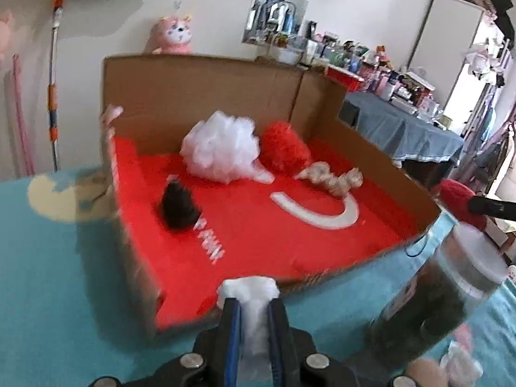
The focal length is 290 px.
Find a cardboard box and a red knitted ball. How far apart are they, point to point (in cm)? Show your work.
Cardboard box: pixel (163, 94), depth: about 30.3 cm
Red knitted ball: pixel (284, 152), depth: about 38.0 cm
Difference in the image plane: about 16.3 cm
Depth difference = 38.0 - 30.3 = 7.7 cm
Distance = sqrt(difference in the image plane^2 + depth difference^2) = sqrt(16.3^2 + 7.7^2) = 18.0 cm
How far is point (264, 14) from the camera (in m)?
1.018
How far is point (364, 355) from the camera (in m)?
0.217
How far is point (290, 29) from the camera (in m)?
1.123
